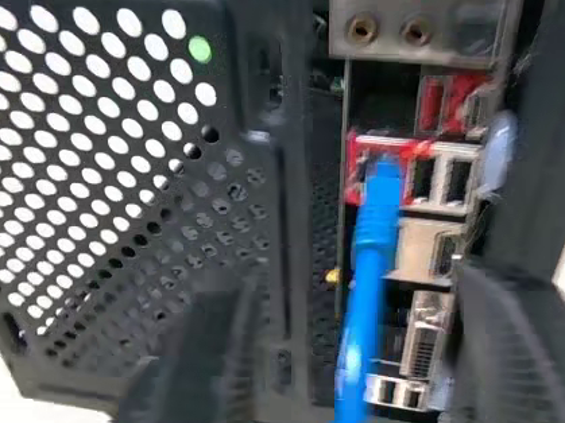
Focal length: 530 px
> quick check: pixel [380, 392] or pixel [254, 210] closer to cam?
pixel [254, 210]
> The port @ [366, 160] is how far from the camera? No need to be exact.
5 inches
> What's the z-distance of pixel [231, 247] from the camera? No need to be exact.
6 inches
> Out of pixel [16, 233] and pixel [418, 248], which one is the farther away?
pixel [16, 233]
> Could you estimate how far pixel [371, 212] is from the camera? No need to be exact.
4 inches
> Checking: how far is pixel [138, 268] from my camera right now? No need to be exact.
7 inches
